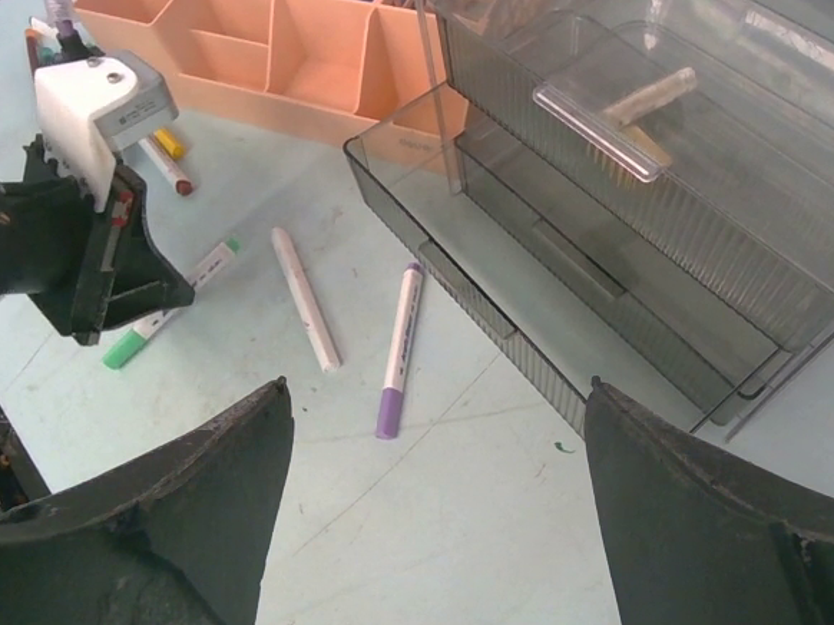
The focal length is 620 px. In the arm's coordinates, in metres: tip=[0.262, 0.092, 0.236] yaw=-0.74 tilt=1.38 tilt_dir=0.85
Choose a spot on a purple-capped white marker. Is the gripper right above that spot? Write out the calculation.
Purple-capped white marker: pixel (399, 350)
Spot straight below the gripper: (486, 540)
Gap right in the image ≈ -0.052 m
Gap up in the image ≈ 0.116 m
Image right, in the arm's axes = (cos(yaw), sin(yaw)) = (cos(-0.74), sin(-0.74)) = (0.738, -0.674)
Image up, in the arm's axes = (-sin(yaw), cos(yaw)) = (0.674, 0.738)
Move = gap right × image right + gap up × image up = -0.052 × (0.738, -0.674) + 0.116 × (0.674, 0.738) = (0.040, 0.121) m
New position = tip + move = (0.262, 0.092) + (0.040, 0.121) = (0.302, 0.213) m
Distance to move = √(0.040² + 0.121²) = 0.127 m
Lined up (within 0.02 m)? 0.127 ≥ 0.02, so no
